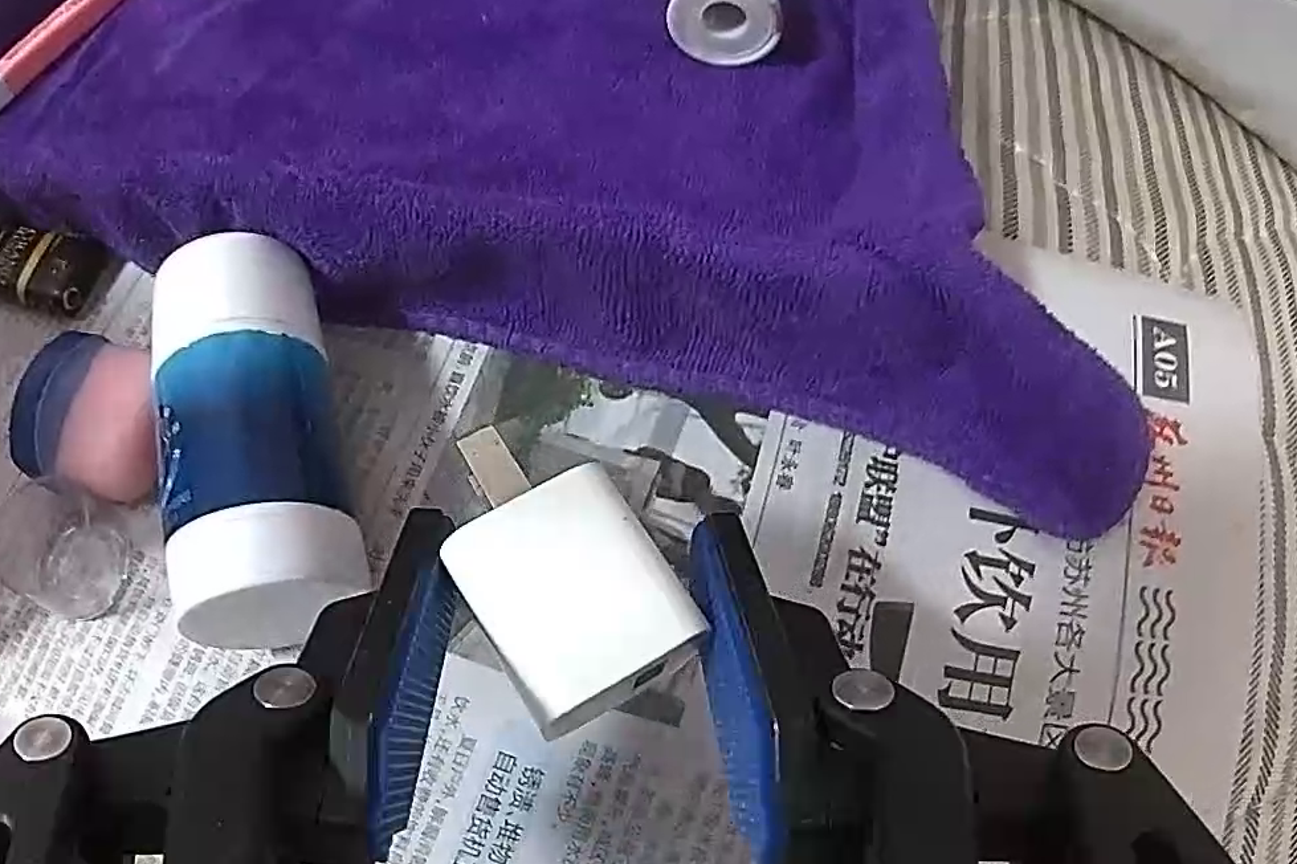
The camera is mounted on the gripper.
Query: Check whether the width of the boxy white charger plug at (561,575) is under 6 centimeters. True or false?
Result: True
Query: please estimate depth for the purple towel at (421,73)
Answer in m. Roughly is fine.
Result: 0.22
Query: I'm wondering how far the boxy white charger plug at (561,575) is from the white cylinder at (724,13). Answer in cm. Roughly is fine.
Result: 16
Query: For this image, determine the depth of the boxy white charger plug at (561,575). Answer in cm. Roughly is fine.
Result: 10
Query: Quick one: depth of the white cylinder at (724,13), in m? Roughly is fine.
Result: 0.20
